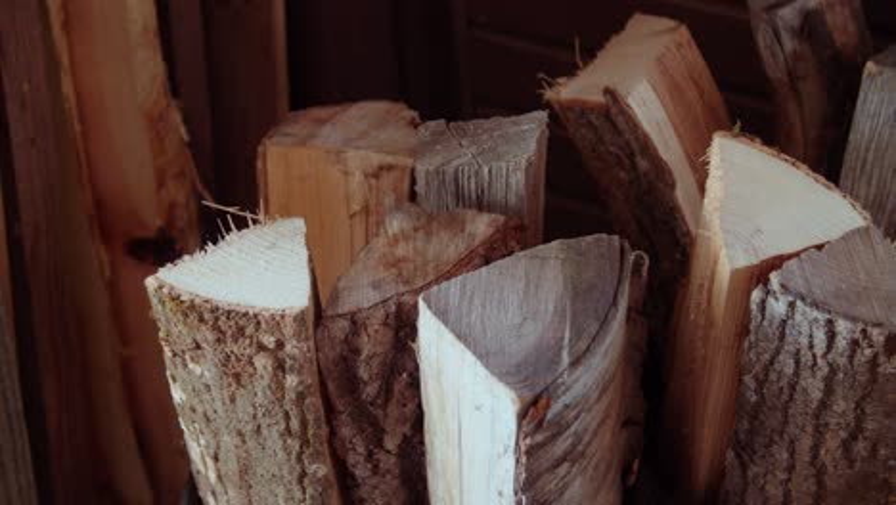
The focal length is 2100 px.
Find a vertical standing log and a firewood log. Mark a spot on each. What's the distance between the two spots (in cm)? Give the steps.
Vertical standing log: pixel (646, 140), depth ≈ 155.9 cm
Firewood log: pixel (485, 167), depth ≈ 152.9 cm
Gap across the image ≈ 12.2 cm
Depth gap = 155.9 - 152.9 = 3.0 cm
Total distance = sqrt(gap across the image^2 + depth gap^2) = sqrt(12.2^2 + 3.0^2) = 12.6 cm
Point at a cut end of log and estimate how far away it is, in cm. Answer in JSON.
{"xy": [770, 203], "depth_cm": 143.7}
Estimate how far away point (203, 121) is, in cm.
181.9
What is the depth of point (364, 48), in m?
1.985
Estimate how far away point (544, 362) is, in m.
1.313
